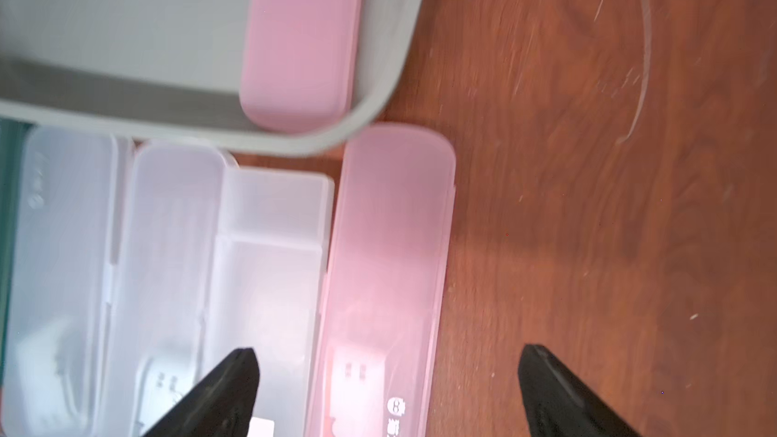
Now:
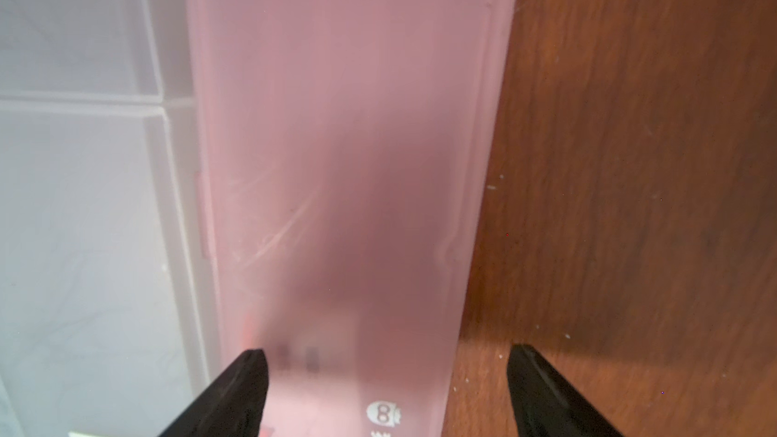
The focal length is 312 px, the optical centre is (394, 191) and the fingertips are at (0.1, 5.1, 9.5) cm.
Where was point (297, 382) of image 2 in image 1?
[353, 389]
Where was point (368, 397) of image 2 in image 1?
[388, 395]
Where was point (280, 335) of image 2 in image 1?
[348, 358]
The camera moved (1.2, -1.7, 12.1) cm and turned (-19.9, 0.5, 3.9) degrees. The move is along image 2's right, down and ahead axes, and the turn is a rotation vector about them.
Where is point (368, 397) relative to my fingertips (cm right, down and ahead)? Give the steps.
Match in image 1: (388, 395)
Lens distortion: small
Without the rotation = (388, 395) rotated by (19.9, -0.5, -3.9) degrees = (395, 265)
Disparity in y = 265 - 397 = -132 px
Pixels from centre = 265 - 191 = 74 px
Depth = (focal length * move down - pixels from centre * move ahead) / disparity = (312 * (-1.7) - 74 * 12.1) / (-132) = (-530.4 - 895.4) / (-132) = -1425.8 / (-132) = 10.8 cm
Right of the camera ≈ -0.9 cm
Down from the camera ≈ 6.7 cm
Offset = (right, down, depth) - fingertips = (-0.9, 6.7, 10.8) - (0.1, 5.1, 9.5) = (-1.0, 1.6, 1.3) cm
Between the fingers? no
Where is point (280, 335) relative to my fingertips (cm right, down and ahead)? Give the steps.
Match in image 1: (348, 358)
Lens distortion: small, but non-square pixels can throw off triangulation
Depth ≈ 10.0 cm
Right of the camera ≈ -3.6 cm
Down from the camera ≈ 4.3 cm
Offset = (right, down, depth) - fingertips = (-3.6, 4.3, 10.0) - (0.1, 5.1, 9.5) = (-3.7, -0.8, 0.5) cm
Between the fingers? maybe
